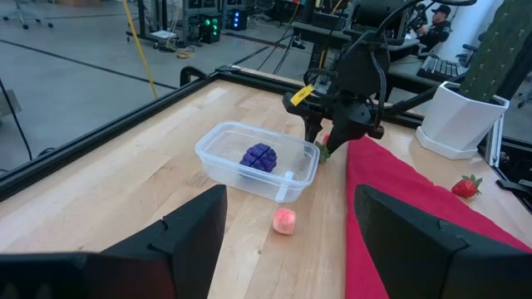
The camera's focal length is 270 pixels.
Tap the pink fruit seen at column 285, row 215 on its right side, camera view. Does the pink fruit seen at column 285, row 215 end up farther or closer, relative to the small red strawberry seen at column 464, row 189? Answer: Farther
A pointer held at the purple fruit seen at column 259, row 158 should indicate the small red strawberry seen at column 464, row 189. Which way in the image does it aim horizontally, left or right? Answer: Right
